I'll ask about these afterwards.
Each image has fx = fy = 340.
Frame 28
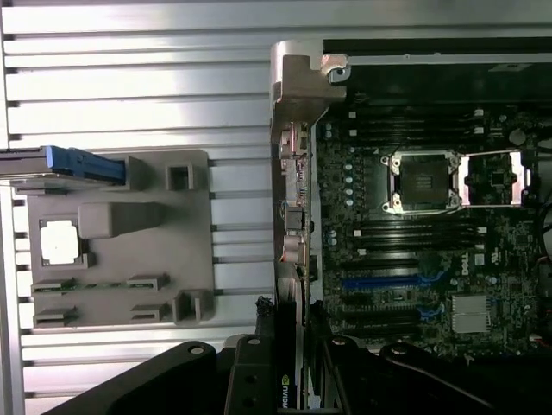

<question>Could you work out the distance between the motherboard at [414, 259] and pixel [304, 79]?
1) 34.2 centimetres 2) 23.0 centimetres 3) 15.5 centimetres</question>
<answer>1</answer>
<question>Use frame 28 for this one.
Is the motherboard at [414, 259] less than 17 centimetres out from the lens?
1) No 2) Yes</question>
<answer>1</answer>
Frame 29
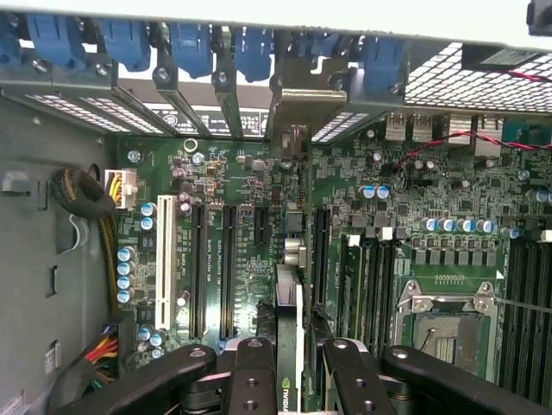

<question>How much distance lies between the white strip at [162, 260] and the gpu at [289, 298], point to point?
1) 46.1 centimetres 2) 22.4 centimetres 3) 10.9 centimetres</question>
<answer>3</answer>
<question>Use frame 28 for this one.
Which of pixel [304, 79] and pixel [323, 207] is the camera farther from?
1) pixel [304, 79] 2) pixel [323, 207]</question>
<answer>2</answer>
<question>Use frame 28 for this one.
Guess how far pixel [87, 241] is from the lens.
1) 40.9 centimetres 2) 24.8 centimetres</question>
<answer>1</answer>
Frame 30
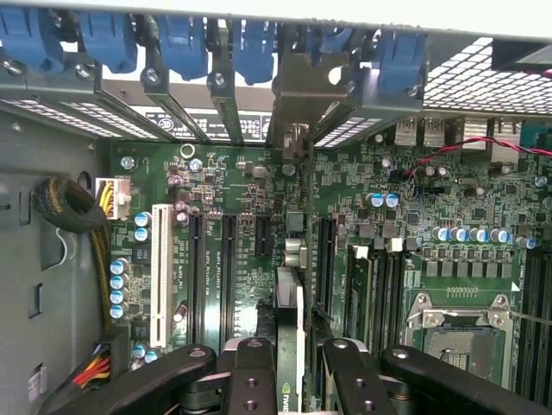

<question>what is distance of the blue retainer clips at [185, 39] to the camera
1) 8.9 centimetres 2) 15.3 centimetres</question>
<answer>1</answer>
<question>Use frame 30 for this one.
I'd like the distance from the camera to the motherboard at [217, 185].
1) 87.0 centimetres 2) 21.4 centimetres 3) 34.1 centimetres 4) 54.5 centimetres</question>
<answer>2</answer>
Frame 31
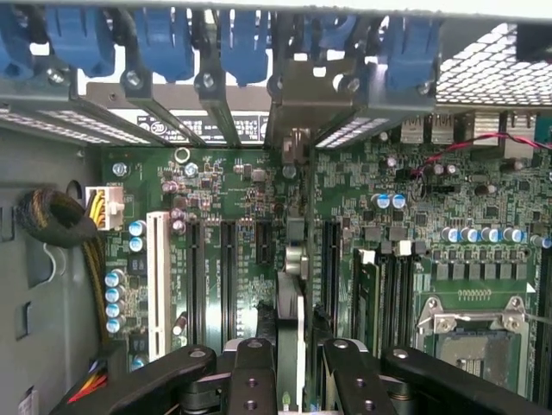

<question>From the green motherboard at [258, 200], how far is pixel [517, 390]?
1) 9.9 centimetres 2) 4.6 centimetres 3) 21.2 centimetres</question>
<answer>3</answer>
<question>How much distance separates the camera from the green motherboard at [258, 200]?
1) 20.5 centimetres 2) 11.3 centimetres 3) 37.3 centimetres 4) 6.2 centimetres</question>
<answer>1</answer>
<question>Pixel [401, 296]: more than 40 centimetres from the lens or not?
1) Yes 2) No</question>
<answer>2</answer>
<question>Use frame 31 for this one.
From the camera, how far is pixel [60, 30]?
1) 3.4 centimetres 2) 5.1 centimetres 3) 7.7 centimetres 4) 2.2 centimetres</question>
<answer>3</answer>
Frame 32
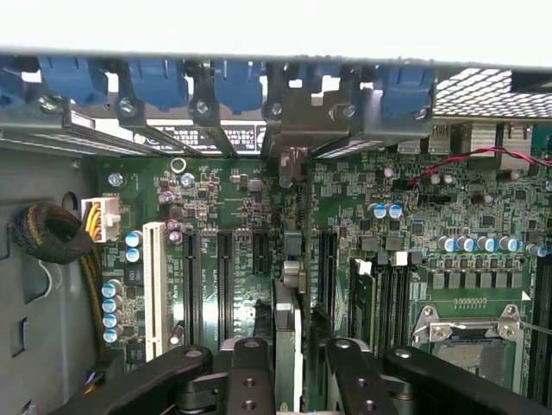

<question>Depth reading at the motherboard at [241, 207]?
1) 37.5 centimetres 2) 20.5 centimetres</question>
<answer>2</answer>
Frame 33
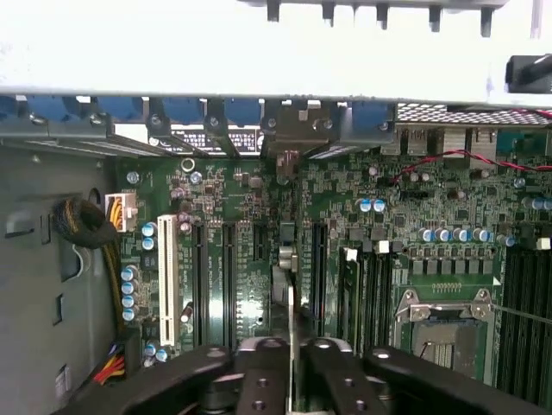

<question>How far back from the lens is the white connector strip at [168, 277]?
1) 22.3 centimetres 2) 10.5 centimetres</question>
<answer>1</answer>
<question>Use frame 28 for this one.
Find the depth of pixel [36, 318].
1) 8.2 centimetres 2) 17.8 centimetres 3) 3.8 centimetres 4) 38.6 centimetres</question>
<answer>4</answer>
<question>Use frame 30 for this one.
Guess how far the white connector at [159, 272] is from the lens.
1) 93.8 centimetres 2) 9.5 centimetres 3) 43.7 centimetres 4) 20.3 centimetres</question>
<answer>4</answer>
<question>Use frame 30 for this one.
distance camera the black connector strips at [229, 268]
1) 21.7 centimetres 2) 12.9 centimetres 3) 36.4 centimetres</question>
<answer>1</answer>
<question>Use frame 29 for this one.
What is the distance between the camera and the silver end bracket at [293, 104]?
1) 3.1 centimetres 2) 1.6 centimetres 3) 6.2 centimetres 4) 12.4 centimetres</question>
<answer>4</answer>
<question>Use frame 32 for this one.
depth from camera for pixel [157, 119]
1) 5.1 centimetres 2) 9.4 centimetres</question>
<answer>2</answer>
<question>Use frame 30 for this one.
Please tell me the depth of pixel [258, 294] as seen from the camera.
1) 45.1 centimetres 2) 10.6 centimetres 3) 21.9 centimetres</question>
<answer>3</answer>
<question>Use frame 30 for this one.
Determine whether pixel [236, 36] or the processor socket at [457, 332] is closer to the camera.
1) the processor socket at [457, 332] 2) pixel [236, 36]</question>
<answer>2</answer>
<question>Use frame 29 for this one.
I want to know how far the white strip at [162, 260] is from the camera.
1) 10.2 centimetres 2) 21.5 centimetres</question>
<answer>2</answer>
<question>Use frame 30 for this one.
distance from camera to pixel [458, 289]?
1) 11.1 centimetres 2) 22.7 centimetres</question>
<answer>2</answer>
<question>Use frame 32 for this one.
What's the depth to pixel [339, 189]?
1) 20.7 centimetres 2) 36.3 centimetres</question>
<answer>1</answer>
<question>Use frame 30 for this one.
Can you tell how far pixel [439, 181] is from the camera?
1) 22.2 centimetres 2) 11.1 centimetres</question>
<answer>1</answer>
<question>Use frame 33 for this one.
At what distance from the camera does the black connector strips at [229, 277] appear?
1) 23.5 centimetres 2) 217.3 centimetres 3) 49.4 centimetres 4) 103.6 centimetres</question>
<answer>1</answer>
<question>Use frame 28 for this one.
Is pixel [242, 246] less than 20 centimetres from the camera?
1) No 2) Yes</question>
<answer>1</answer>
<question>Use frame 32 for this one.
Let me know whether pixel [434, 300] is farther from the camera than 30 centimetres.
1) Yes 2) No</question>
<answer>2</answer>
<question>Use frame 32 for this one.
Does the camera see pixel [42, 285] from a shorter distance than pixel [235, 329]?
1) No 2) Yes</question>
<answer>2</answer>
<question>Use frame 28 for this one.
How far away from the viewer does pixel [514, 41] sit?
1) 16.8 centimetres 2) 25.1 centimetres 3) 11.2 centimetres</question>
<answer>2</answer>
